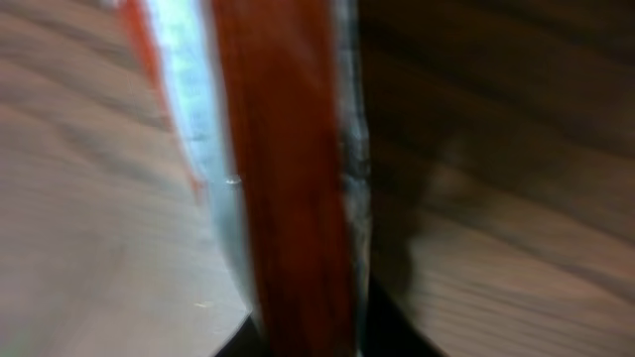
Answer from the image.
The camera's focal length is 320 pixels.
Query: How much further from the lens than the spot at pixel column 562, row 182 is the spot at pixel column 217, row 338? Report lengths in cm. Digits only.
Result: 6.2
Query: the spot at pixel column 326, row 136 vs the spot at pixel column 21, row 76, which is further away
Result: spot at pixel column 21, row 76
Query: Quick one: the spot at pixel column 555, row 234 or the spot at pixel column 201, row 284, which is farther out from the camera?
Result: spot at pixel column 201, row 284
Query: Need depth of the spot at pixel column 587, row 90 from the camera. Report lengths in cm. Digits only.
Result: 6.7
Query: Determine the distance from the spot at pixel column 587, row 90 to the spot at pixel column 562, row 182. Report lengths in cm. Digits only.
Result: 2.3
